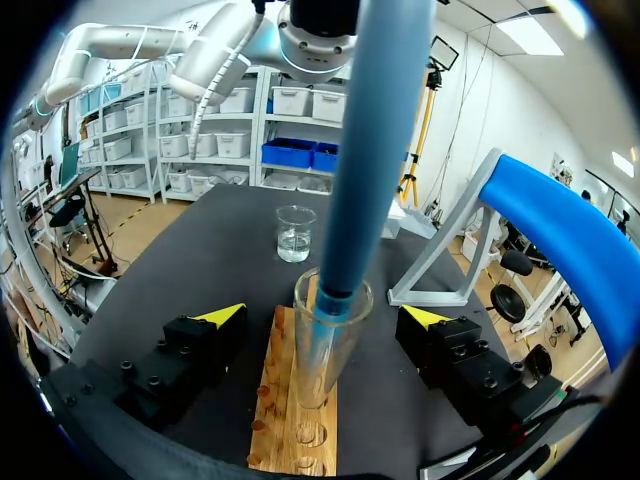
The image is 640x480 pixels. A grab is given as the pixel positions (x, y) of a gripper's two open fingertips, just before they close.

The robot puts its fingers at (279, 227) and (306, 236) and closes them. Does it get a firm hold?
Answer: No

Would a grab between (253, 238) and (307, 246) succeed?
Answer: No

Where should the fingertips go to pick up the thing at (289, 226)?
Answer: [[269, 227], [319, 231]]

